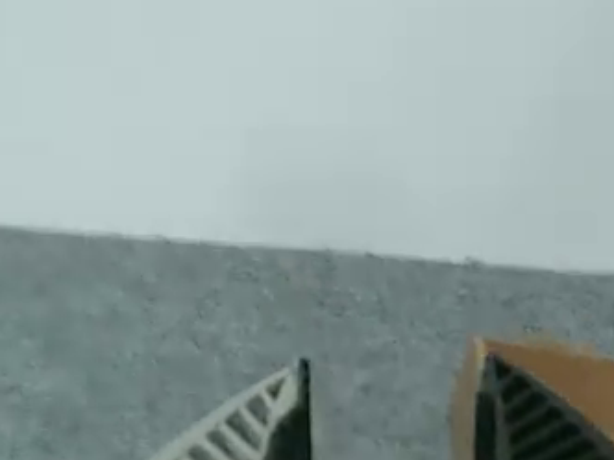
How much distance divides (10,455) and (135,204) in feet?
0.573

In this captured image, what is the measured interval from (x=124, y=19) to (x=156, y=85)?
0.128 ft

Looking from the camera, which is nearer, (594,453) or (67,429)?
(594,453)

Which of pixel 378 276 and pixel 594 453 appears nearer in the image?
pixel 594 453

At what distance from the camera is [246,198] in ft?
1.690

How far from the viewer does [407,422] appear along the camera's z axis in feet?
1.408

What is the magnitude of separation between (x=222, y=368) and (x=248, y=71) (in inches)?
6.37

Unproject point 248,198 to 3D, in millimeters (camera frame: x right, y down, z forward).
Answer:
(-35, -19, 515)

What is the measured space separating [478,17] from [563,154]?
0.113 meters

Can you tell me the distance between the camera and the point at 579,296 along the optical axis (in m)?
0.547

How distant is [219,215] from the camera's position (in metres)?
0.520

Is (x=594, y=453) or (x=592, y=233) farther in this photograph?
(x=592, y=233)

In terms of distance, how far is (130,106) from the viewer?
0.474m

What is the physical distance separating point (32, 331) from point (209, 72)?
16.4cm

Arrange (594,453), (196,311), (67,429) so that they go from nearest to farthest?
(594,453) < (67,429) < (196,311)

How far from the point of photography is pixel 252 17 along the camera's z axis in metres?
0.449

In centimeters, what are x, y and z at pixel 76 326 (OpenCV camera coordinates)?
(-11.9, 5.0, 45.2)

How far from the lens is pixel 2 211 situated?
506mm

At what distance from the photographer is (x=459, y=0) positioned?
1.481 ft

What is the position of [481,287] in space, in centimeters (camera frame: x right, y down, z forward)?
(11.4, 3.8, 53.7)

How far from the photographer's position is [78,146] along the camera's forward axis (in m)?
0.486

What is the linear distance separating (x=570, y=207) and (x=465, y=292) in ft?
0.303

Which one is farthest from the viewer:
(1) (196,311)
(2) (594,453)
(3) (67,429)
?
(1) (196,311)
